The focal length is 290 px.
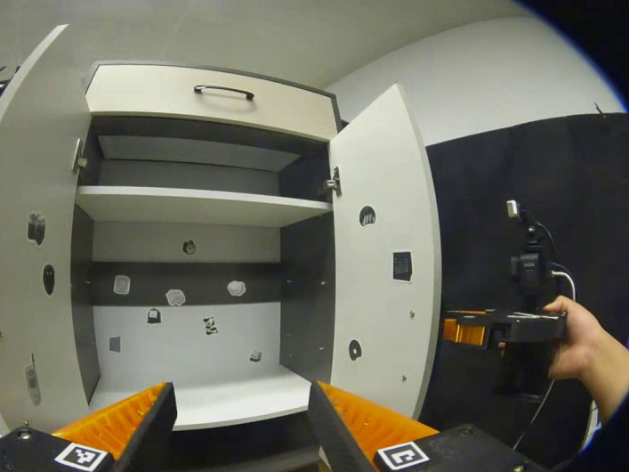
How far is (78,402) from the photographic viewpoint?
0.224 meters

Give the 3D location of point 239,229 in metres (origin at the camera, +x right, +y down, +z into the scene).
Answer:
(-0.192, -0.021, 0.718)

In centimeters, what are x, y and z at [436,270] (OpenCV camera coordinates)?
(15.8, 4.5, 34.0)

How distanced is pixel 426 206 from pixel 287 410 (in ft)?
1.521

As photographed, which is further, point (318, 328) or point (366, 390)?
point (318, 328)

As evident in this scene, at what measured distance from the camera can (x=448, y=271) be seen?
1.054 m

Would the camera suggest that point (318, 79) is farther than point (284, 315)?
Yes

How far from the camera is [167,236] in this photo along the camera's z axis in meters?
0.613

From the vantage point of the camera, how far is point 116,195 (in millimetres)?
367

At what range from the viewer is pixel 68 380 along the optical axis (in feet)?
0.684

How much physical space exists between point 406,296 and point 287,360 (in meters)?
0.447

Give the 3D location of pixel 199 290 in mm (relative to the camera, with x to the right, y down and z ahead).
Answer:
(-272, 148, 627)

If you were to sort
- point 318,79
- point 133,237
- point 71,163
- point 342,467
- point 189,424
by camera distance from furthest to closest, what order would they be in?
point 318,79 > point 133,237 > point 189,424 > point 71,163 > point 342,467

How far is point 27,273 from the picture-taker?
0.153 m

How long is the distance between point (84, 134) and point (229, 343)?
2.018 feet

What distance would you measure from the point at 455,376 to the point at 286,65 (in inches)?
102.07

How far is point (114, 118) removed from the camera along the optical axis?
364 millimetres

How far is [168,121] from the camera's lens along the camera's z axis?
0.420 m

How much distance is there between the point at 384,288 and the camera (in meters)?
0.412

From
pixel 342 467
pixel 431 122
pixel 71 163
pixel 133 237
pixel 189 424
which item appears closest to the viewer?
pixel 342 467

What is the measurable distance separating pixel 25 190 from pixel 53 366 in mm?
221

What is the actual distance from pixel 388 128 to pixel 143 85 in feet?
1.419

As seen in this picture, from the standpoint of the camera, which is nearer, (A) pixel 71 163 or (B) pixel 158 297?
(A) pixel 71 163
